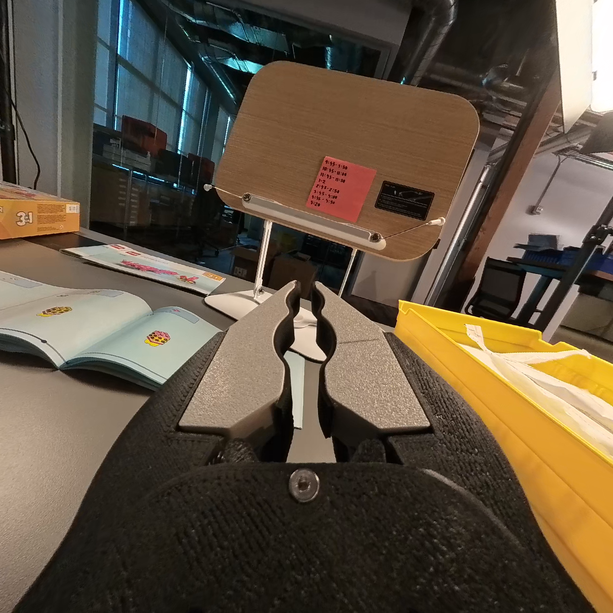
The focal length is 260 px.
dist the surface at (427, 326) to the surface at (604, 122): 65.1 centimetres
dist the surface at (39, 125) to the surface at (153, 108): 206.4 centimetres
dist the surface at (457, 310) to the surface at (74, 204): 289.1 centimetres
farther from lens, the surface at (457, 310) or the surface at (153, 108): the surface at (153, 108)
